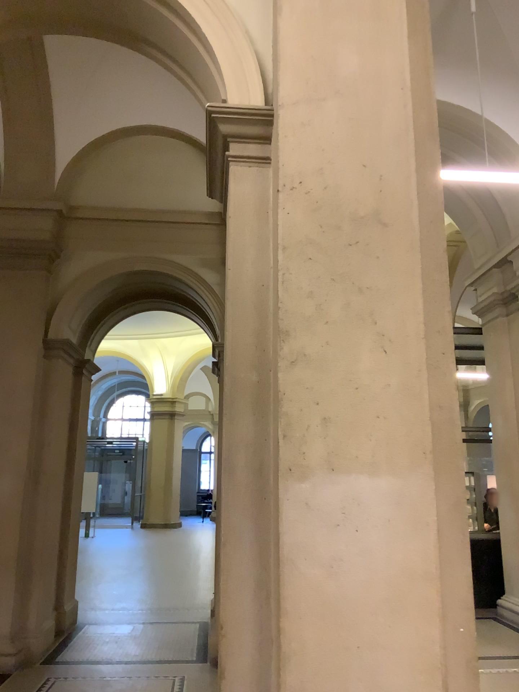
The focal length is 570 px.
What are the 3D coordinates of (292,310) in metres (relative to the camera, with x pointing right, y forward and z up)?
(0.12, 2.06, 0.10)

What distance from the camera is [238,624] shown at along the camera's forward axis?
1958 mm

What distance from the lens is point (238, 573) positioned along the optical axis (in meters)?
2.00

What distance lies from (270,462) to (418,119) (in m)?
1.50

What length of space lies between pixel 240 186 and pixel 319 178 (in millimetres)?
354

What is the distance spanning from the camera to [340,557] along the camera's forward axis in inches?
73.5

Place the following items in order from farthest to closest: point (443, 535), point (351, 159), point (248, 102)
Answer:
point (248, 102), point (351, 159), point (443, 535)

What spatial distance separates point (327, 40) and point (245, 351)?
4.31 feet

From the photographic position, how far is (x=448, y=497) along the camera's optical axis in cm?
200

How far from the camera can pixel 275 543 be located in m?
2.00

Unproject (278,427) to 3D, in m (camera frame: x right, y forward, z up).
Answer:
(0.07, 2.03, -0.31)

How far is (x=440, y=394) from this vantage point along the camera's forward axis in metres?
2.12

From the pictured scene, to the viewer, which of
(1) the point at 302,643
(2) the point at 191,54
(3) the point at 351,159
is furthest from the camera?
(2) the point at 191,54

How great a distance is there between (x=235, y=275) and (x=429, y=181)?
0.94m

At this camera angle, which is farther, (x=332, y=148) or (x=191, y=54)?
(x=191, y=54)

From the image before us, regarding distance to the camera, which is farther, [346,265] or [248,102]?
[248,102]

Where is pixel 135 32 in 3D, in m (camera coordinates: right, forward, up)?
(-0.64, 2.99, 1.59)

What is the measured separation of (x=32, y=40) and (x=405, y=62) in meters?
2.02

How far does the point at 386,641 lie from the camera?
1.82m

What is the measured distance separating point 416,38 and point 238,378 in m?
1.62

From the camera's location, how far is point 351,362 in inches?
80.0

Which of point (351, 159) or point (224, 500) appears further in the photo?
point (351, 159)

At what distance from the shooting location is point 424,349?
2162mm
